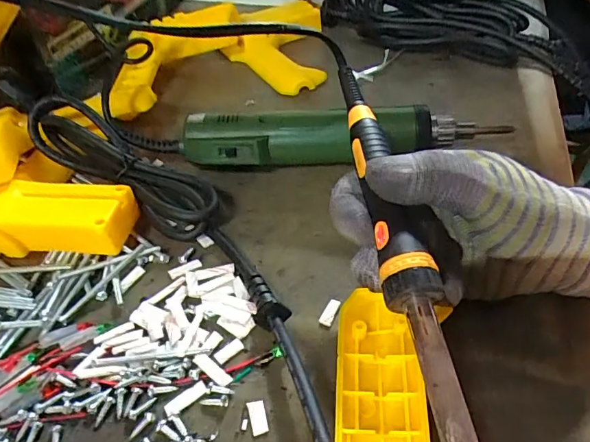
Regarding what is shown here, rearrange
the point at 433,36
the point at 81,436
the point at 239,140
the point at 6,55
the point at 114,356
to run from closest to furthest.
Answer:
the point at 81,436 < the point at 114,356 < the point at 239,140 < the point at 6,55 < the point at 433,36

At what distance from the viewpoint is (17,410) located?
0.746ft

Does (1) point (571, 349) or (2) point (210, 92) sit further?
(2) point (210, 92)

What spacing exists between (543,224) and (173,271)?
0.213 m

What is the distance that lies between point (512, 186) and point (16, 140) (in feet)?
1.123

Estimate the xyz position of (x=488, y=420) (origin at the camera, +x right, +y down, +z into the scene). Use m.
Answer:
(0.094, 0.096, 0.206)

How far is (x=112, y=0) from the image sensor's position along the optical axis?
1.590ft

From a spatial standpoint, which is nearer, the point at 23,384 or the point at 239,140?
the point at 23,384

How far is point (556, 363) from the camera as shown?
221 millimetres

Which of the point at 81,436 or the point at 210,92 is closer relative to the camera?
the point at 81,436

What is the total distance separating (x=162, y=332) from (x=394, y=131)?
20.5 centimetres

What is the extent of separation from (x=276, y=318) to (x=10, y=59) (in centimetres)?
33.6

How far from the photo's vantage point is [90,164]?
0.335 m

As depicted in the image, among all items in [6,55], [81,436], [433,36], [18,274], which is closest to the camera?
[81,436]

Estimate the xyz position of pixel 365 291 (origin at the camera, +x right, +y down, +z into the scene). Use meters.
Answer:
(0.035, 0.035, 0.216)

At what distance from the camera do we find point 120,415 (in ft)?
0.734

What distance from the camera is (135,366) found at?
0.239 m

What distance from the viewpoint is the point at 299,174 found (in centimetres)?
34.6

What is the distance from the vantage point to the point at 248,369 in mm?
235

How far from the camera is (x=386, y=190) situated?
19.1cm

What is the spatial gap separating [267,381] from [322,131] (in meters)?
0.185

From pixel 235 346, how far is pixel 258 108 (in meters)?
0.256

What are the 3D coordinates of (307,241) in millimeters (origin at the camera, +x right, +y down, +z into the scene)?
(9, 14, 299)
